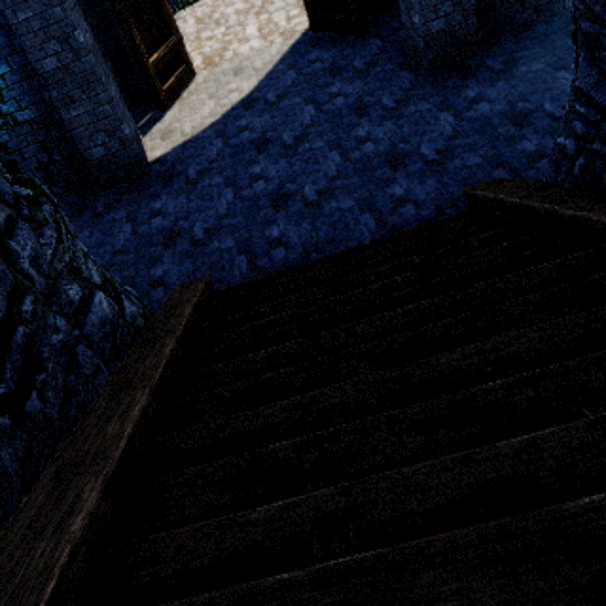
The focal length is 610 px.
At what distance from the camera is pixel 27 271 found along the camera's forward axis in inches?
137

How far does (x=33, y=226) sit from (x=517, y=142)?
18.4 ft

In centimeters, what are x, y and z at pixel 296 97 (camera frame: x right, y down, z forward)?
(-13, -334, 948)

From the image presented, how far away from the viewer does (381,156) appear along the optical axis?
7760 millimetres

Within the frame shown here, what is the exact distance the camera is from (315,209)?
7.36 m

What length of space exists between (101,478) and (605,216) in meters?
3.04

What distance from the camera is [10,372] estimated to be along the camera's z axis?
2.99 meters

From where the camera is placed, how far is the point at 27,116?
8232mm

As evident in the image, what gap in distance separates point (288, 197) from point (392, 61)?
11.3 feet

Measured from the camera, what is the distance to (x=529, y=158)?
23.0 ft

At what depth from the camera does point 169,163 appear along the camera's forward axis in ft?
29.8

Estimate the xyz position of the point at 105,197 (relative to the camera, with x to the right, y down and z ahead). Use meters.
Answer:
(-3.07, -1.64, 8.88)

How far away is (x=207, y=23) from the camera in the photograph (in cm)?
1335

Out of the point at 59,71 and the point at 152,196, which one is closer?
the point at 59,71

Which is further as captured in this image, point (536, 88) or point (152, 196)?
point (152, 196)

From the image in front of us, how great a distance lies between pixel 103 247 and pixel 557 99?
19.8ft

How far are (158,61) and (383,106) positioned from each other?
13.9 feet

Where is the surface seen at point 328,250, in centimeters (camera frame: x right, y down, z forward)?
(24, -62, 679)

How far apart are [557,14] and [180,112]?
19.8 feet

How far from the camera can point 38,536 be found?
211 centimetres
